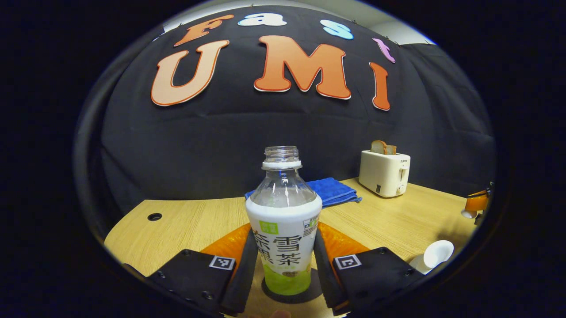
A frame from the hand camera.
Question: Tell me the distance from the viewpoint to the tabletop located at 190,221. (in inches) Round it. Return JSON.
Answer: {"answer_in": 11}

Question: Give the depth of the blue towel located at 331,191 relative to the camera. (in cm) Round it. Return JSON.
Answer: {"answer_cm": 42}

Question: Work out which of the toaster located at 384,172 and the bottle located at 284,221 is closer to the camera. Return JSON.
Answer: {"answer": "bottle"}

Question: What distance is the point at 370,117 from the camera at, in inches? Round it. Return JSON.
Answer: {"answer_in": 20}

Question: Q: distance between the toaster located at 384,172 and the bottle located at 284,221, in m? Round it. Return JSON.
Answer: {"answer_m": 0.45}

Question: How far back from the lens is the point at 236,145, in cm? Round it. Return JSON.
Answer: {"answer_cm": 41}

